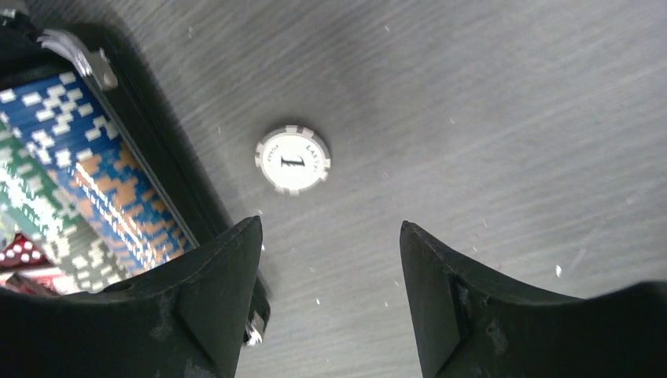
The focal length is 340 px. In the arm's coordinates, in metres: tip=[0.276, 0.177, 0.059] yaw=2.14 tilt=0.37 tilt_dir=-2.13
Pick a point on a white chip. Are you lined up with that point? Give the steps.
White chip: pixel (292, 157)
Where the gripper would land: (343, 177)
Gap right in the image ≈ -0.026 m
Gap up in the image ≈ 0.013 m
Image right, in the arm's axes = (cos(yaw), sin(yaw)) = (cos(2.14), sin(2.14)) = (-0.539, 0.842)
Image up, in the arm's axes = (-sin(yaw), cos(yaw)) = (-0.842, -0.539)
Move = gap right × image right + gap up × image up = -0.026 × (-0.539, 0.842) + 0.013 × (-0.842, -0.539) = (0.003, -0.029) m
Target = tip + move = (0.276, 0.177) + (0.003, -0.029) = (0.279, 0.148) m
Distance to move = √(0.003² + (-0.029)²) = 0.029 m
Lined up (within 0.02 m)? 0.029 ≥ 0.02, so no
